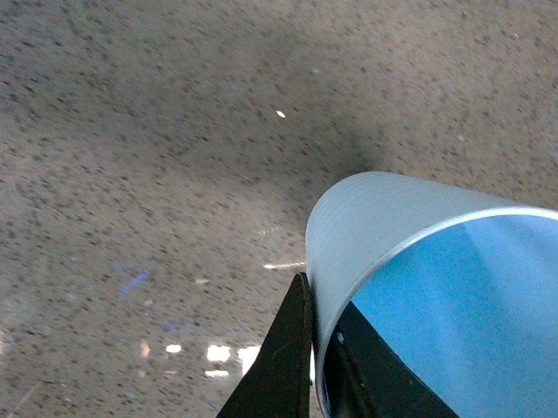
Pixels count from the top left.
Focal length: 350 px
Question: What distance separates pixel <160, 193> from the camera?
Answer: approximately 6.5 in

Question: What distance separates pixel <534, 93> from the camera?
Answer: approximately 8.0 in

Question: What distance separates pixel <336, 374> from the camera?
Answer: approximately 3.0 in

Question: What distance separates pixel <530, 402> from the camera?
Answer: approximately 4.0 in

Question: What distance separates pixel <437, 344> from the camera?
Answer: approximately 5.2 in

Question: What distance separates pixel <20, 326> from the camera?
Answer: approximately 6.2 in

